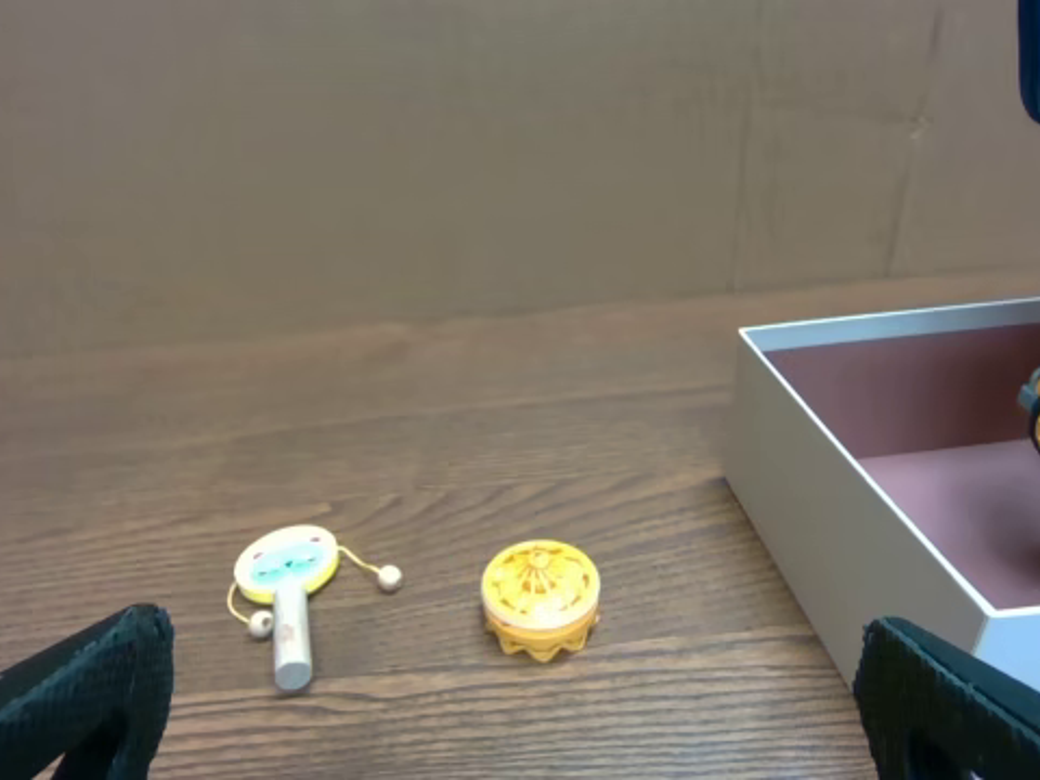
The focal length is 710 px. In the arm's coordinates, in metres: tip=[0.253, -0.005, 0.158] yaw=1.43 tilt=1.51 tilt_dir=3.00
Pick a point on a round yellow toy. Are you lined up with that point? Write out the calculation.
Round yellow toy: pixel (540, 586)
Where the gripper would land if lowered straight down: below the picture
Offset right in the picture ~ 0.003 m
Offset up in the picture ~ 0.157 m
Picture right, in the arm's axes = (cos(yaw), sin(yaw)) = (cos(1.43), sin(1.43)) = (0.140, 0.990)
Picture up, in the arm's axes = (-sin(yaw), cos(yaw)) = (-0.990, 0.140)
Move = offset right * picture right + offset up * picture up = 0.003 * (0.140, 0.990) + 0.157 * (-0.990, 0.140) = (-0.155, 0.025) m
New position = tip + move = (0.253, -0.005) + (-0.155, 0.025) = (0.098, 0.020) m
Distance to move = sqrt((-0.155)**2 + 0.025**2) = 0.157 m
Lined up (within 0.02 m)? 0.157 >= 0.02, so no
